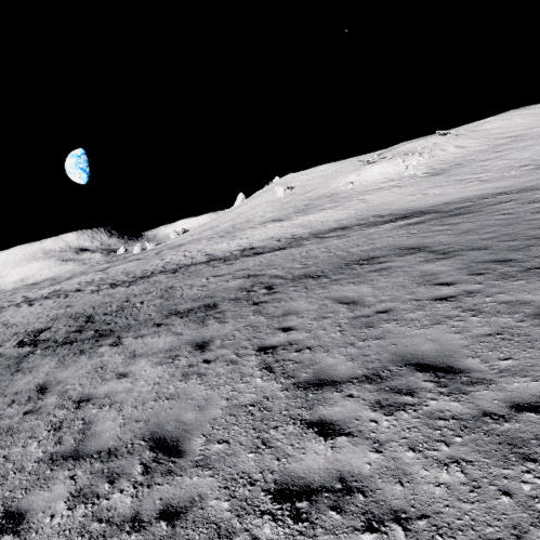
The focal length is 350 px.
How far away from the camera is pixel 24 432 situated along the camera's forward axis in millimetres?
6637

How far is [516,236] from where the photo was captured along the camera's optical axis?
11.3 m

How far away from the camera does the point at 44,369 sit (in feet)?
34.7

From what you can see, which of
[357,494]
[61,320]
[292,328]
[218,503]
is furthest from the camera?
[61,320]

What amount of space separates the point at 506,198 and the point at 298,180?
6090cm

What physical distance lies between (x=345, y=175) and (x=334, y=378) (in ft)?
179

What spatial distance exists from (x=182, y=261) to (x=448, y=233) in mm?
27649

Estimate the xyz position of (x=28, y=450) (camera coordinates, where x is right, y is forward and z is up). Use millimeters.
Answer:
(-4177, 5877, -3137)

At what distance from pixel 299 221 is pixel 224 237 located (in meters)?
11.8

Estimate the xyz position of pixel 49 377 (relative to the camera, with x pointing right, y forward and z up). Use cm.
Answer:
(-625, 970, -305)

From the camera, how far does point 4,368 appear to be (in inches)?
474

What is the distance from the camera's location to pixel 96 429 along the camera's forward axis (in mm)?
5989

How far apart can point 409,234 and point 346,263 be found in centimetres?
483

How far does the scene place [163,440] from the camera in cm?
507

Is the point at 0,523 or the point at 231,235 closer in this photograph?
the point at 0,523

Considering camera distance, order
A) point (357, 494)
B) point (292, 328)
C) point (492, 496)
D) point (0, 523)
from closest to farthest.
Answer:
1. point (492, 496)
2. point (357, 494)
3. point (0, 523)
4. point (292, 328)

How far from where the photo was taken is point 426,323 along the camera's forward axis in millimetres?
6688

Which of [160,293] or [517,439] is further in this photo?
[160,293]

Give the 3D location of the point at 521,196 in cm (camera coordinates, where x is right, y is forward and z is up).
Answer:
(1386, 1929, 403)

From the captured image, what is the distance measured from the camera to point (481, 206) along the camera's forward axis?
1969 cm

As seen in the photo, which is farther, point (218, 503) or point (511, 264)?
point (511, 264)

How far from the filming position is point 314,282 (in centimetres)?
1233

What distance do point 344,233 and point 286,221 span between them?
63.6 feet
